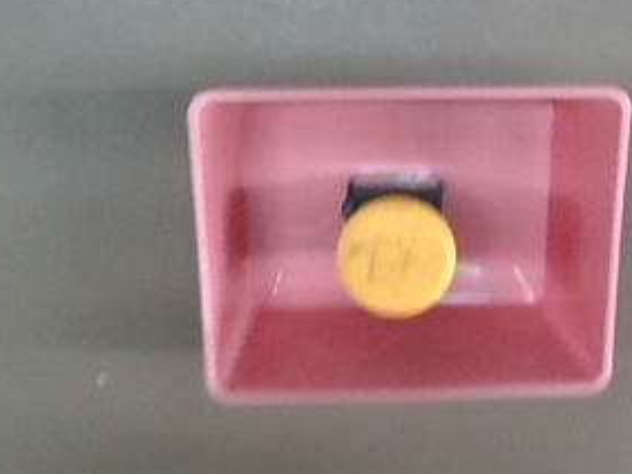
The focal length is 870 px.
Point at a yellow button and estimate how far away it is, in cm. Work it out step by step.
Position in the image: (394, 262)
Opposite edges: (396, 195), (396, 318)
Span in pixels = 318 - 195 = 123 px
Real span: about 4.0 cm
Distance from the camera = focal length * real span / span in pixels = 870 * 4.0 / 123 = 28.3 cm
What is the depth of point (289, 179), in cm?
35.4
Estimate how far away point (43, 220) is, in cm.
35.4
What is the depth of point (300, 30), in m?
0.339
